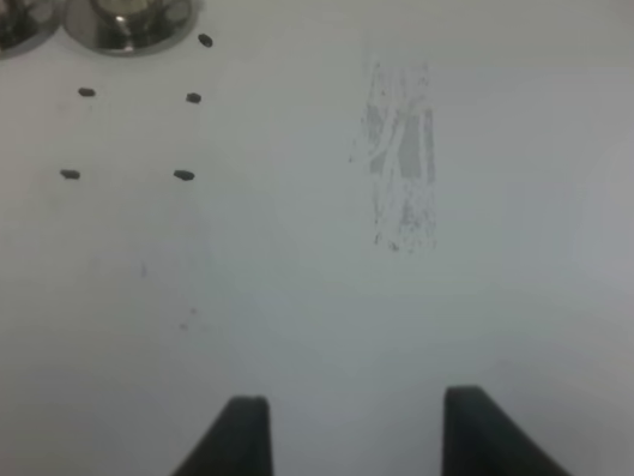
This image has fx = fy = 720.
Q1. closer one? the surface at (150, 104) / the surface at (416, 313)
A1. surface at (416, 313)

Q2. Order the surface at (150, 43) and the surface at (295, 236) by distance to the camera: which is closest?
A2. surface at (295, 236)

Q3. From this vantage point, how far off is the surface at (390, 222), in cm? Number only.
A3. 44.0

